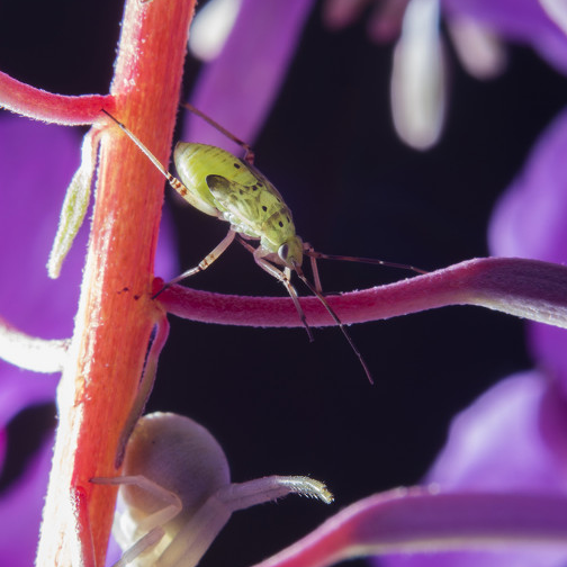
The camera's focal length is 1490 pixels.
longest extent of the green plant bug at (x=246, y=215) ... 1.3 cm
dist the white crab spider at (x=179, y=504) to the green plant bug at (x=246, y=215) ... 1.1 cm
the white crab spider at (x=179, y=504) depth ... 4.5 cm
